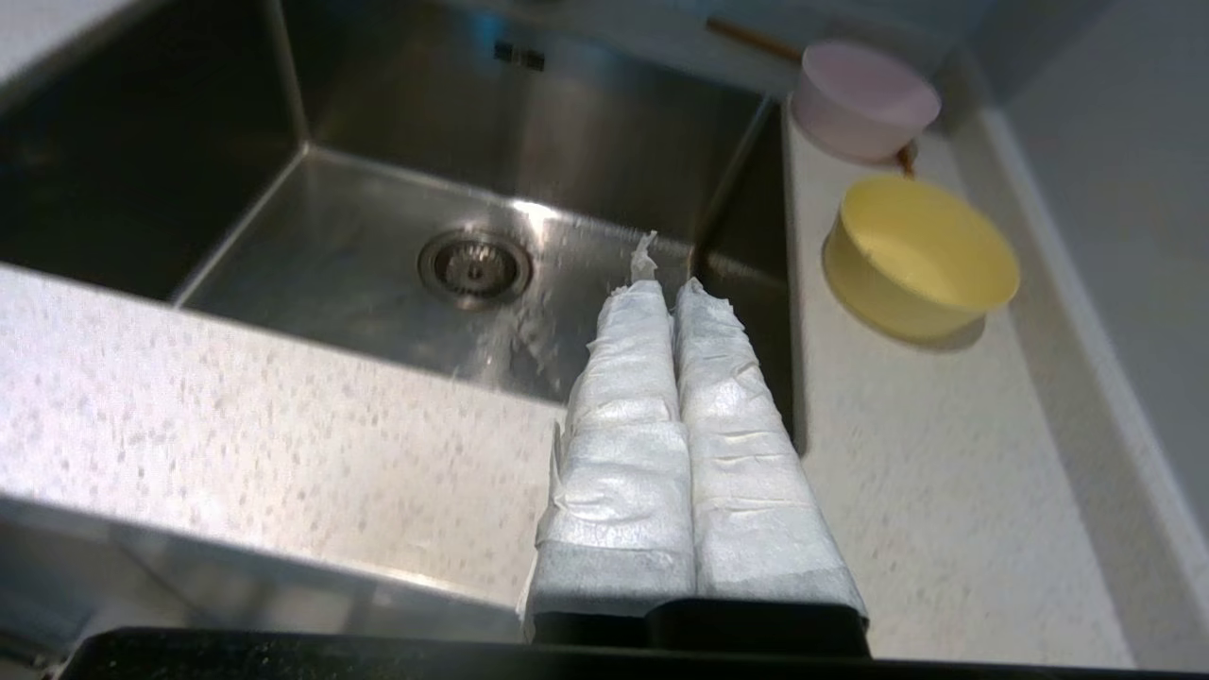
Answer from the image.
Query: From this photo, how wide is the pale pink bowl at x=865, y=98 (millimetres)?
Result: 106
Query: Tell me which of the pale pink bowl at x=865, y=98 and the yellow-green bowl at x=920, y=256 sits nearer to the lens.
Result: yellow-green bowl
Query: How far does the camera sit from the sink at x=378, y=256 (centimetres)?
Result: 63.7
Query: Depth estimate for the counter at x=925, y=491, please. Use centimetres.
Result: 32.1
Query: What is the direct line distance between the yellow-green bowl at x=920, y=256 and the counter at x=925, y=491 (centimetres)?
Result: 17.9
